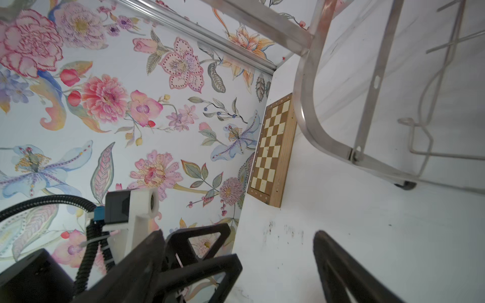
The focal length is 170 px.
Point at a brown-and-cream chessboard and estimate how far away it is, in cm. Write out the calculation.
Position in the image: (275, 143)
Edges: (263, 201), (283, 97)
Apparent size = √((283 − 263)² + (201 − 97)²) = 106 px
Real size ≈ 23.6 cm
Distance = focal length × real size / apparent size = 170 × 23.6 / 106 = 37.8 cm
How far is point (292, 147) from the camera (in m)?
0.37
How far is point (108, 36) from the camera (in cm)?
50.4
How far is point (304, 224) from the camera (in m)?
0.29
